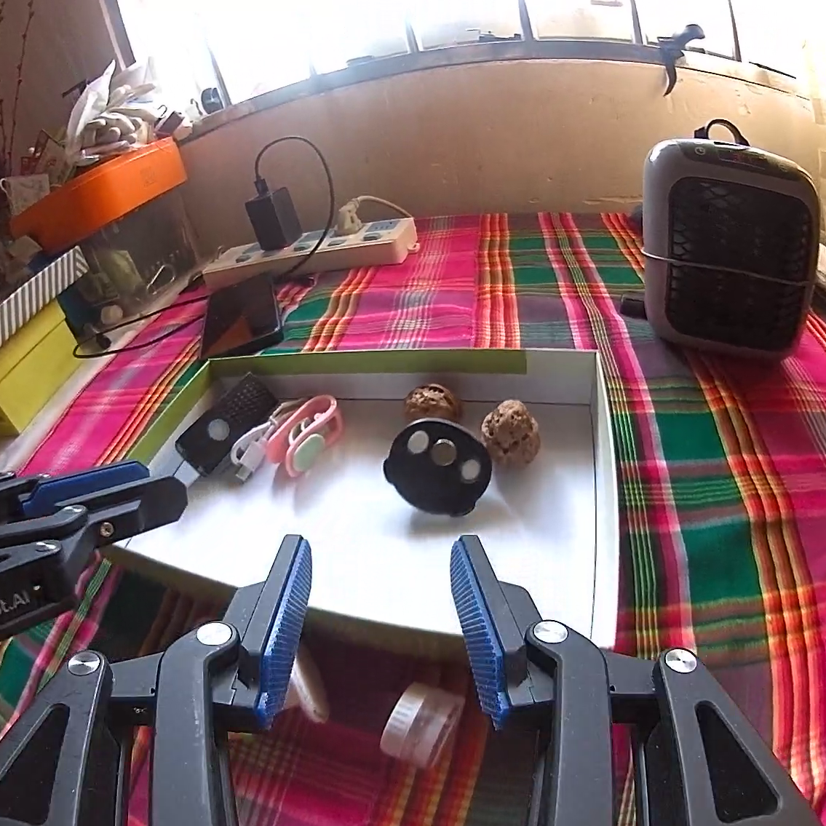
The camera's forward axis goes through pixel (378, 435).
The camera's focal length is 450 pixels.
Suppose the camera sits at the origin with axes x forward, y right, z down. Where, in cm, is the black round disc? 19.3, 2.7, 1.3
What are the coordinates, in cm, of the grey heater in a camera-centered frame with axes x forward, y right, z down? 17.6, 19.6, -10.1
